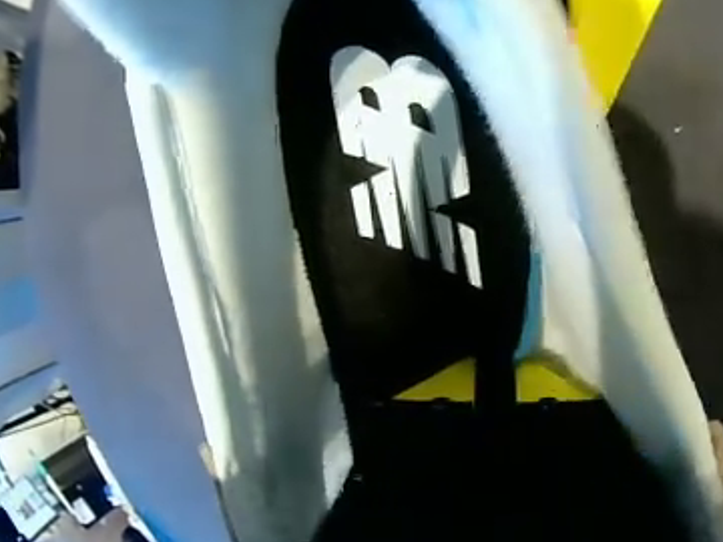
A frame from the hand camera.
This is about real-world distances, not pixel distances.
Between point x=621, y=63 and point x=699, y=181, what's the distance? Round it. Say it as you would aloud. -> seven centimetres
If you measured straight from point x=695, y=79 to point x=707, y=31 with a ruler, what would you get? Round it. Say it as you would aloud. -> two centimetres
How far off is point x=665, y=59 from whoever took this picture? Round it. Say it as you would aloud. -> nine centimetres
